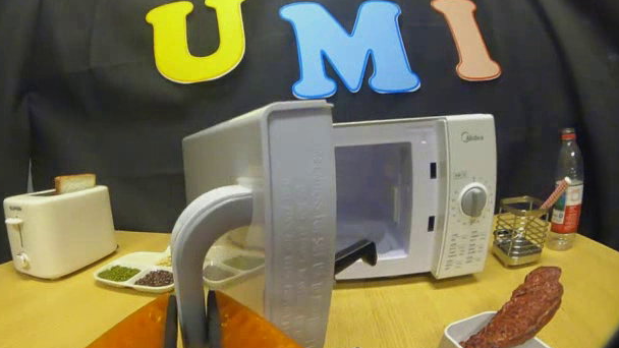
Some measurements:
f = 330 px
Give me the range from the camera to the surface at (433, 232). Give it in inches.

15.8

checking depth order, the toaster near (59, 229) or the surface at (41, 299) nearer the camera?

surface at (41, 299)

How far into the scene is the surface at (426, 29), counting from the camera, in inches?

32.1

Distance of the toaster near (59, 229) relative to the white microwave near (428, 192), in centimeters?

54.8

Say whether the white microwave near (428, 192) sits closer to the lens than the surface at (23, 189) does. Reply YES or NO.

YES

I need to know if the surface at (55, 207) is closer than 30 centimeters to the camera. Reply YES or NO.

NO

